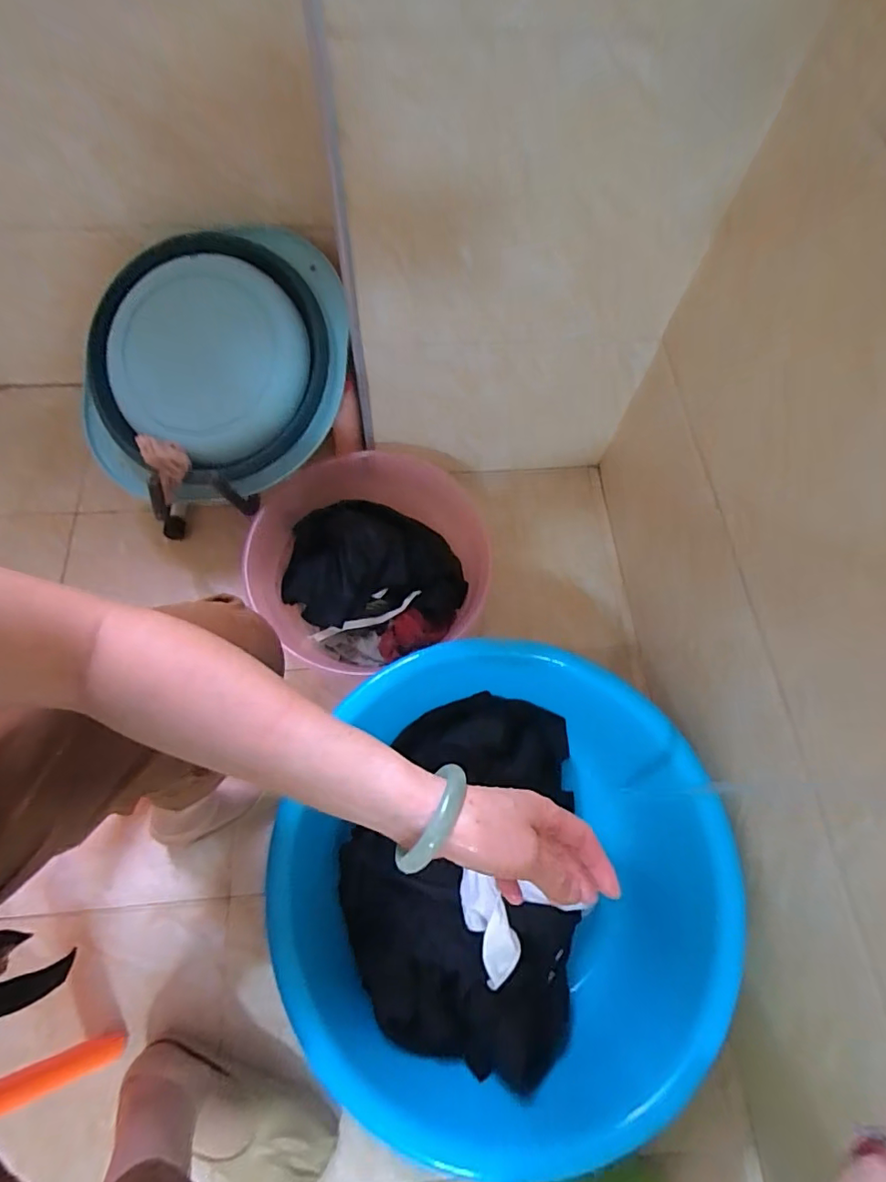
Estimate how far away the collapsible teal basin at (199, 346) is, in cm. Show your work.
Opposite edges: (211, 232), (211, 501)
True size ≈ 37.4 cm
Apparent size = 501 - 232 = 269 px
Focal length ≈ 530 px
Depth = focal length × true size / apparent size = 530 × 37.4 / 269 = 73.7 cm
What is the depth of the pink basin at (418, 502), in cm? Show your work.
Opposite edges: (242, 563), (491, 563)
True size ≈ 37.4 cm
Apparent size = 491 - 242 = 249 px
Depth = focal length × true size / apparent size = 530 × 37.4 / 249 = 79.6 cm
